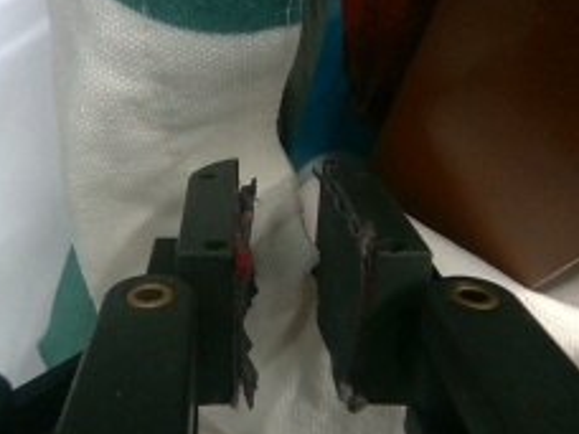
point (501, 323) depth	7 cm
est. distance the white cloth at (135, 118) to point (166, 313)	4 cm
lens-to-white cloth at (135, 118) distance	9 cm
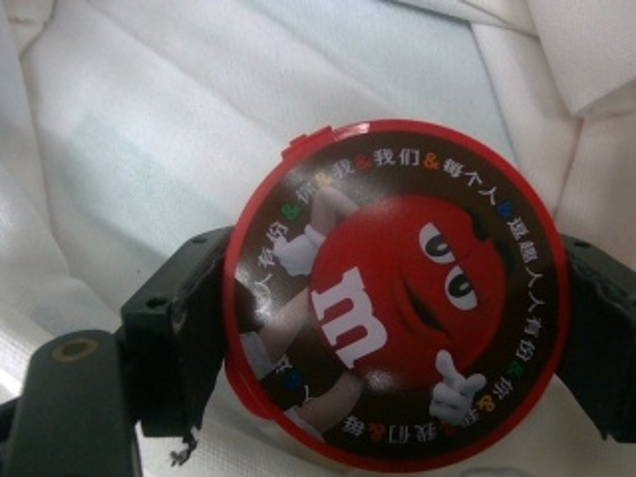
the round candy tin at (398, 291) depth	8 cm
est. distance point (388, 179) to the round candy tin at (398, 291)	2 cm
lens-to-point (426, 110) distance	16 cm
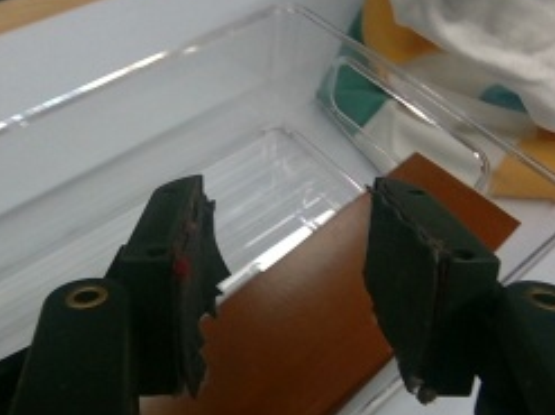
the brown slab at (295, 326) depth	15 cm
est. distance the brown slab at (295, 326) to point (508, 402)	9 cm
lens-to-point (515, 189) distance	26 cm
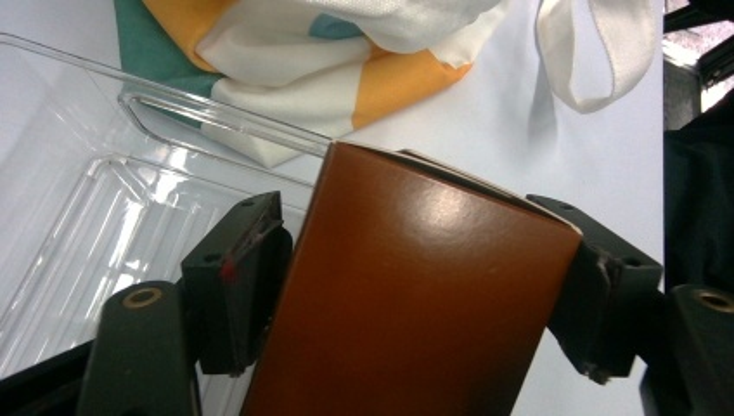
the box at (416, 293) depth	7 cm
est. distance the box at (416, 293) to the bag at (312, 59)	14 cm
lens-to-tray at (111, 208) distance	17 cm
